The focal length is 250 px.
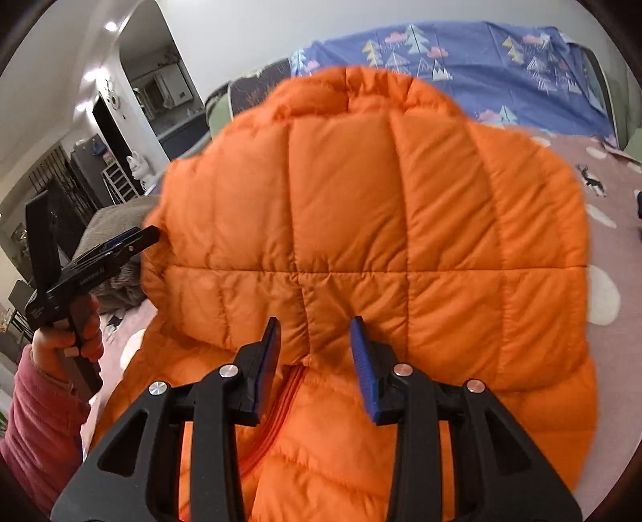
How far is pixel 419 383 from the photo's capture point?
73 mm

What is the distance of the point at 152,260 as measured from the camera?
0.232 meters

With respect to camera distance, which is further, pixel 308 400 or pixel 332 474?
pixel 308 400

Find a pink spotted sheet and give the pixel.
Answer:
[602, 225]

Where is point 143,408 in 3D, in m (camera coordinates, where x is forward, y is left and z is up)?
(0.051, 0.054, -0.045)

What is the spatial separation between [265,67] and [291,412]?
1452mm

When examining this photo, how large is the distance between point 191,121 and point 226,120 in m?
1.641

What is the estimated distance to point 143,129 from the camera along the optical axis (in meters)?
2.040

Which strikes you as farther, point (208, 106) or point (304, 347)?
point (208, 106)

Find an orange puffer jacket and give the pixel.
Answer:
(361, 209)

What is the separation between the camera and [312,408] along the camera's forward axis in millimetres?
148

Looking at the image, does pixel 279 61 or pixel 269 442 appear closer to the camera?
pixel 269 442

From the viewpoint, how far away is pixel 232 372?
0.255ft

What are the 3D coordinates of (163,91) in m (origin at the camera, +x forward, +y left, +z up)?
(2.322, 2.203, 2.399)

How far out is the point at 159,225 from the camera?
0.730 feet

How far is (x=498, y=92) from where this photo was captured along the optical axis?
55.5 centimetres

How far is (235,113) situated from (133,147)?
2.231m

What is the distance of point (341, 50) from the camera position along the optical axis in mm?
788

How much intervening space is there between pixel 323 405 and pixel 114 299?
0.473m

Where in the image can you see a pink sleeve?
[36, 402]
